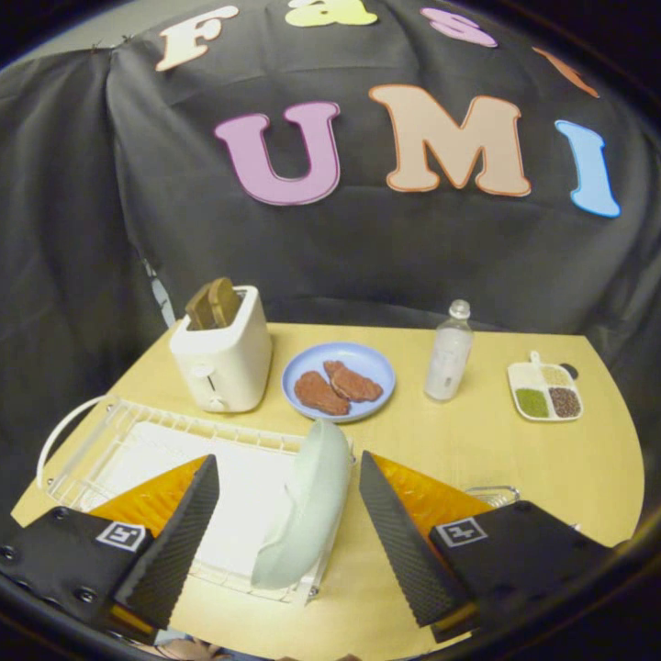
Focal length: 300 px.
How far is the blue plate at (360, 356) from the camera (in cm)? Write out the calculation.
True span ≈ 20.2 cm
Edge pixels: (281, 382), (395, 382)
Span in pixels = 395 − 281 = 114 px
Distance from the camera = focal length × true span / span in pixels = 300 × 20.2 / 114 = 53.2 cm
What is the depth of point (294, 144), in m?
0.54
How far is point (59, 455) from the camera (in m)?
0.41
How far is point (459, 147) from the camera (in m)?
0.43
